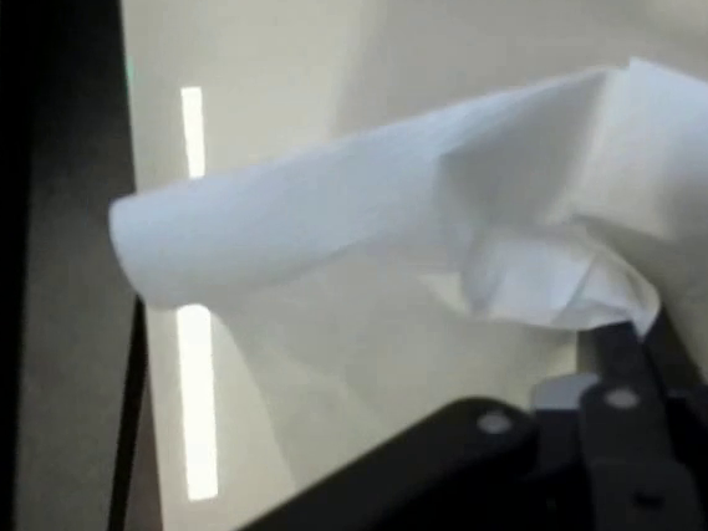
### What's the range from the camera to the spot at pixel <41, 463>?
I'd say 40.7 centimeters.

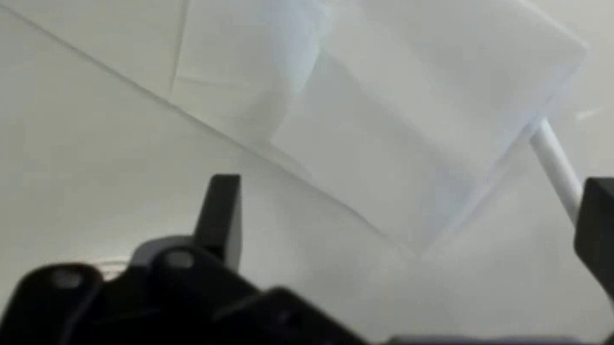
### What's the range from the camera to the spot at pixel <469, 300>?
I'd say 34.6 centimeters.

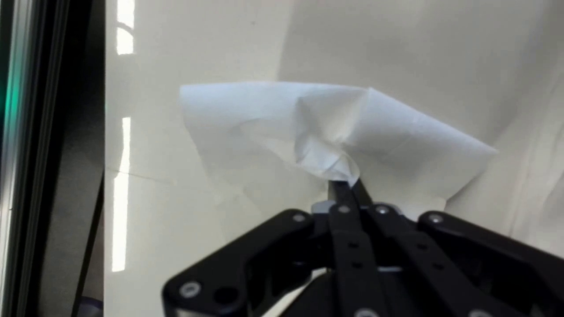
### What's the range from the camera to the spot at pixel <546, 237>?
I'd say 20.7 centimeters.

